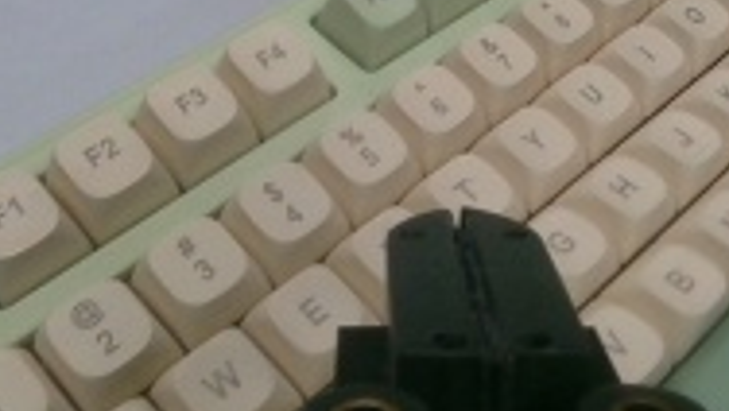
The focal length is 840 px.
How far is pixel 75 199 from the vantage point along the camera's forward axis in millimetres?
147

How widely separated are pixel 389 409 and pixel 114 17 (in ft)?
0.613

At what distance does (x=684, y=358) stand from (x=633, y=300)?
1.4 centimetres

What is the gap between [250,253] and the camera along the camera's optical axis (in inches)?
5.78

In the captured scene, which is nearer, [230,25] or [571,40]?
[571,40]

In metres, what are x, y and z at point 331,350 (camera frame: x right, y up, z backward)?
(-0.005, -0.024, -0.136)

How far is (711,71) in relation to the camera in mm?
188

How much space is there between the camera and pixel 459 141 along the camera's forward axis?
16.5 centimetres

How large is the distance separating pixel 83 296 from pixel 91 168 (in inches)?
0.98

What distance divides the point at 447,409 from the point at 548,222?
8.6cm

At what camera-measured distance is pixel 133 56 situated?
0.721ft

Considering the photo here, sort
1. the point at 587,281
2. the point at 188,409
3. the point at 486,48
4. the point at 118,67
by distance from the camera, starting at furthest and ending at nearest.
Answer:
the point at 118,67 > the point at 486,48 > the point at 587,281 > the point at 188,409

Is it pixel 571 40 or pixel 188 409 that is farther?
pixel 571 40

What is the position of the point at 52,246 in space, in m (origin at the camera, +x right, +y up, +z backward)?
(-0.053, -0.007, -0.142)

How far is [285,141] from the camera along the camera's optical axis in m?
0.165

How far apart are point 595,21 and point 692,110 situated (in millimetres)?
29

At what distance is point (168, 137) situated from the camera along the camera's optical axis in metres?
0.154

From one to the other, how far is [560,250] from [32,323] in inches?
3.61

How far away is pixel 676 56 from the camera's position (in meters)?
0.182

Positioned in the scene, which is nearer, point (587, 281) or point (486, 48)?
point (587, 281)

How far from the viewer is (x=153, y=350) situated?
0.437 ft

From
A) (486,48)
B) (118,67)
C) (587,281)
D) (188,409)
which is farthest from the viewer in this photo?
(118,67)

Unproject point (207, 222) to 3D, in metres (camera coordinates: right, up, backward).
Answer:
(-0.027, -0.003, -0.145)
